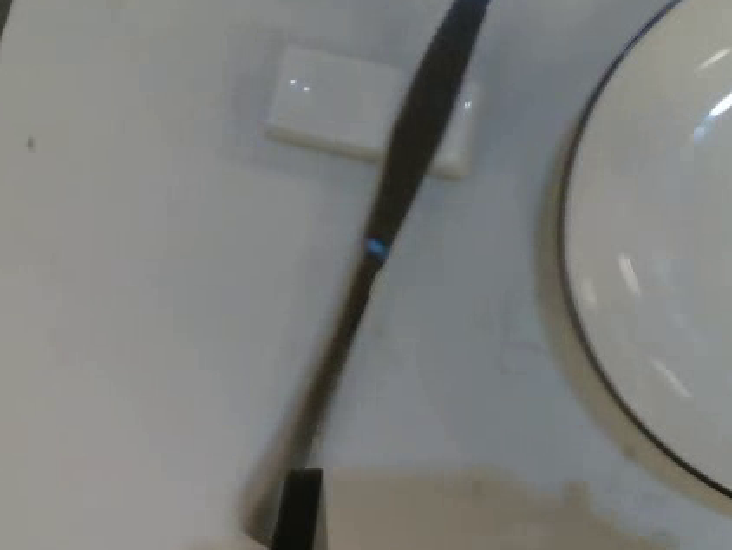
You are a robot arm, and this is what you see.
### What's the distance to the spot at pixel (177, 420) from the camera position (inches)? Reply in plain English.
Depth: 15.3 inches.

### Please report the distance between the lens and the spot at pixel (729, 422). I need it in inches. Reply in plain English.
The camera is 13.4 inches from the spot at pixel (729, 422).

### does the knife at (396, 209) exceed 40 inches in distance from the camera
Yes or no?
No

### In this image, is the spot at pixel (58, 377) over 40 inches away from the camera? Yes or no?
No

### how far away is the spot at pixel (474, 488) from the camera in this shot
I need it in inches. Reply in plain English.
Approximately 14.3 inches.

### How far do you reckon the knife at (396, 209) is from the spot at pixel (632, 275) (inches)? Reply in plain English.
roughly 3.4 inches

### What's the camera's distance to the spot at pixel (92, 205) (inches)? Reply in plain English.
16.0 inches or so.

